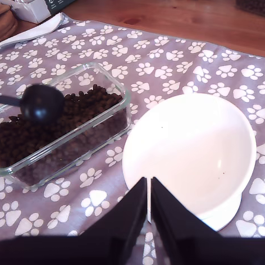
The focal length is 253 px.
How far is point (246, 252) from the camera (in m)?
0.05
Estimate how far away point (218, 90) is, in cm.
39.2
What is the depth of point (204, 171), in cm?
25.8
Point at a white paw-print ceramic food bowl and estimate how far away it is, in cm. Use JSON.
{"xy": [191, 148], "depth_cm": 27.7}
